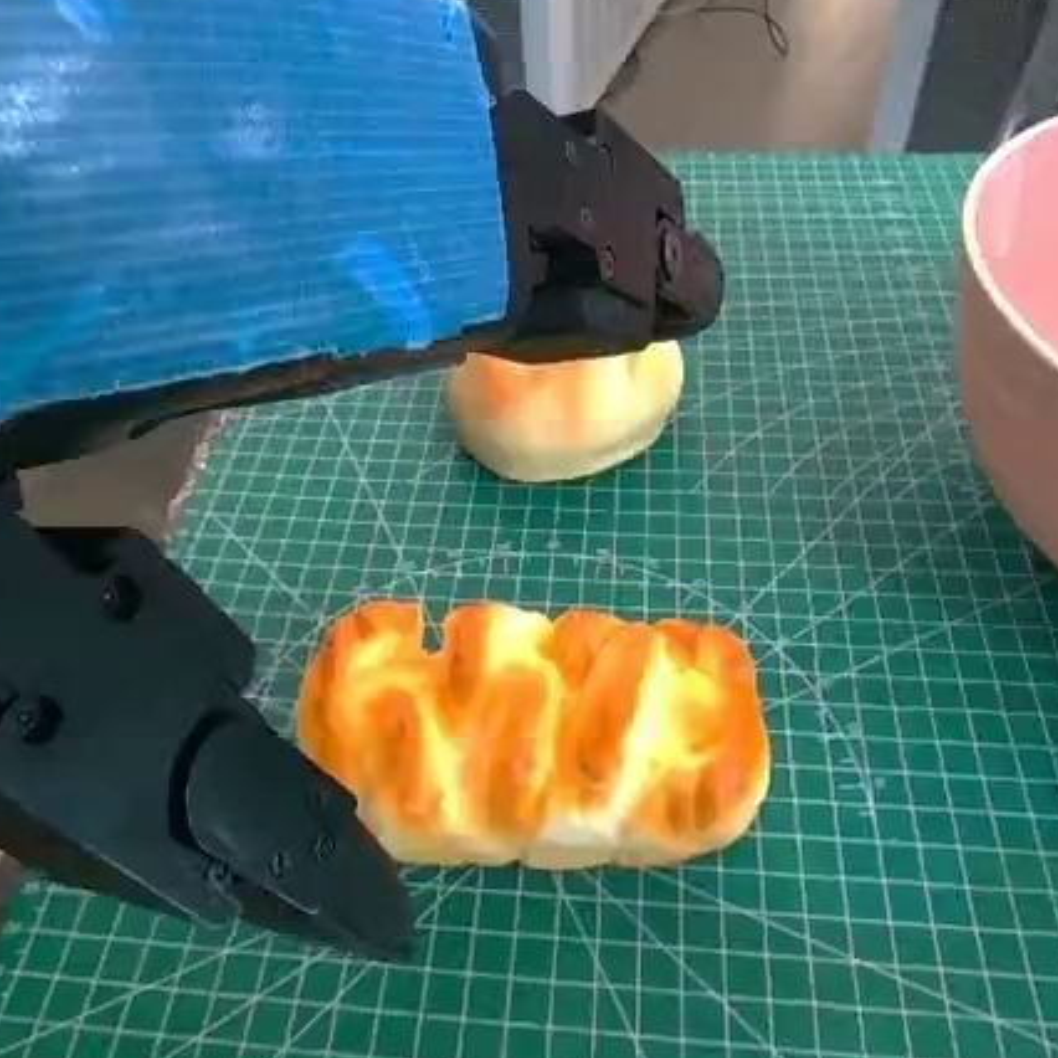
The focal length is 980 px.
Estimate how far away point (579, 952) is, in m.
0.228
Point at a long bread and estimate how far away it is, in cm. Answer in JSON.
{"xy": [530, 731], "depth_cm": 22.0}
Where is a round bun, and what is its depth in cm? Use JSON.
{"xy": [567, 406], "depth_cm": 30.6}
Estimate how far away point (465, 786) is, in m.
0.220
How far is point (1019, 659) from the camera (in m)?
0.275
